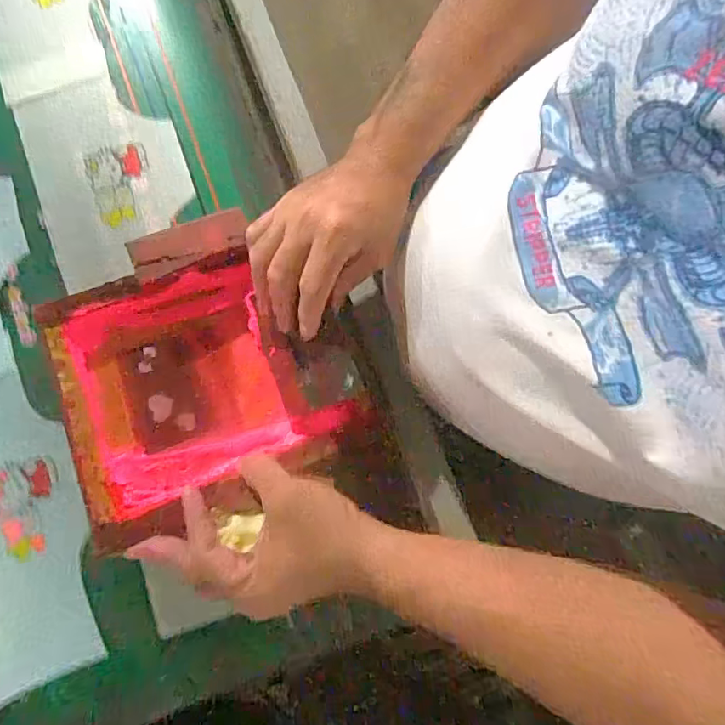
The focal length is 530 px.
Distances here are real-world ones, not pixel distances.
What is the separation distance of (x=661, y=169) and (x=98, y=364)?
0.414 m

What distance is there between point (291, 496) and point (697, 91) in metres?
0.322

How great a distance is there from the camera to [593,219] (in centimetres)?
30.0

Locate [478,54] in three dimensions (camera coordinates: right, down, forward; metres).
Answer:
(0.085, -0.235, 0.387)

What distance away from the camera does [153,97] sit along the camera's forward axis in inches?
19.47

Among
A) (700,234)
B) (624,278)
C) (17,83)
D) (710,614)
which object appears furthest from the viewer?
(17,83)

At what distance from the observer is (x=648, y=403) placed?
31.2 cm

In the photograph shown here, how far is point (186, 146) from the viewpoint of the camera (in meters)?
0.496

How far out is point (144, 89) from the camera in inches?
19.47

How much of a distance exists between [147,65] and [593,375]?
0.512m

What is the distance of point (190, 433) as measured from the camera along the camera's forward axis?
45.8cm

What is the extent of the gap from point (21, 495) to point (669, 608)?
0.512 metres

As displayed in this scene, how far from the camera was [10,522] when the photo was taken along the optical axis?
1.533 ft

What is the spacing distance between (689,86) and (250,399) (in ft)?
1.244

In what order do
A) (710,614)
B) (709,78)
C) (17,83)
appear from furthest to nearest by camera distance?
(17,83) → (710,614) → (709,78)

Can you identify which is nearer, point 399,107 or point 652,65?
point 652,65

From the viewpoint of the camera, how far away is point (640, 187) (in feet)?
0.883

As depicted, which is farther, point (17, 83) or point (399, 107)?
point (17, 83)

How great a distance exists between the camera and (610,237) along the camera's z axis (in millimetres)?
296

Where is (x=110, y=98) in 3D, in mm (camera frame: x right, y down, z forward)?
(-267, -279, 482)

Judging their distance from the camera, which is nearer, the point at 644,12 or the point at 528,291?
the point at 644,12

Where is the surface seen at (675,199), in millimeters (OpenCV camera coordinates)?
(139, -77, 258)

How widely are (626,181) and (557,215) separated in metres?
0.042
